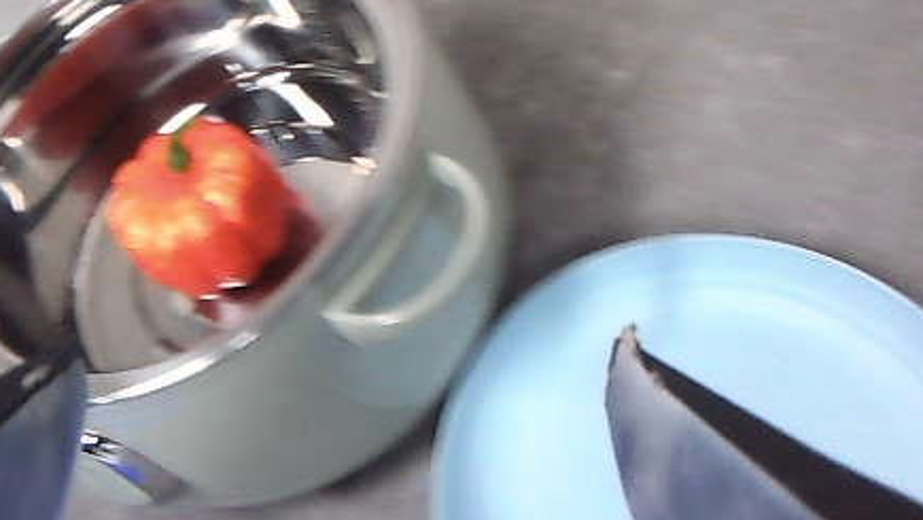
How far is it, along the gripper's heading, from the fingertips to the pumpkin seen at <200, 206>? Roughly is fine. 25 centimetres
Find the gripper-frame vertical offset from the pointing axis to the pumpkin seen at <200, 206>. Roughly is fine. Down: 8 centimetres
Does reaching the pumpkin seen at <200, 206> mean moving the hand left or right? Left
